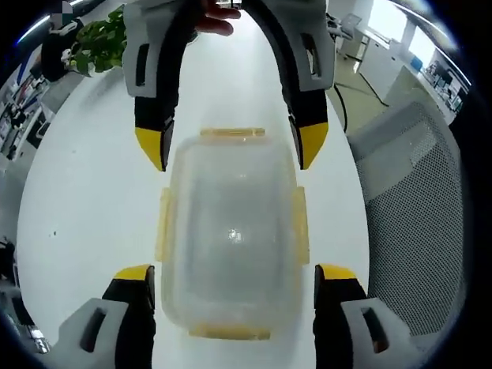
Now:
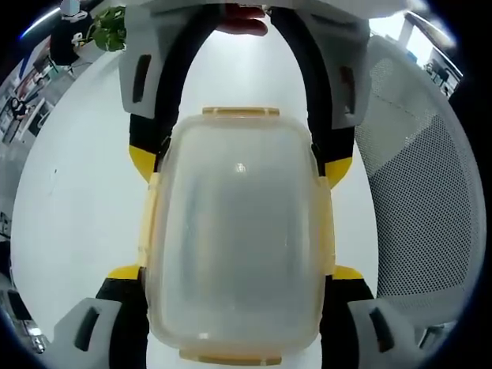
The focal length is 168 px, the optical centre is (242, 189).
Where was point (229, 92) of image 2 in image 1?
[232, 169]
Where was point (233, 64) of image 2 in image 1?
[235, 111]
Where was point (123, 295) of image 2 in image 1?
on the gripper
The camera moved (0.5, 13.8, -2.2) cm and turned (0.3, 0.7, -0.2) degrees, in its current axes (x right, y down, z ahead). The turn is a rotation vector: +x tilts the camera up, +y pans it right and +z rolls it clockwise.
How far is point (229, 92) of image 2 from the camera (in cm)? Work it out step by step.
Match in image 1: (232, 169)
Lens distortion: too large to triangulate
Depth ~ 24.8 cm
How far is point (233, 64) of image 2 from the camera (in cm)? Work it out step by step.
Match in image 1: (235, 111)
Lens distortion: too large to triangulate
Depth ~ 28.9 cm
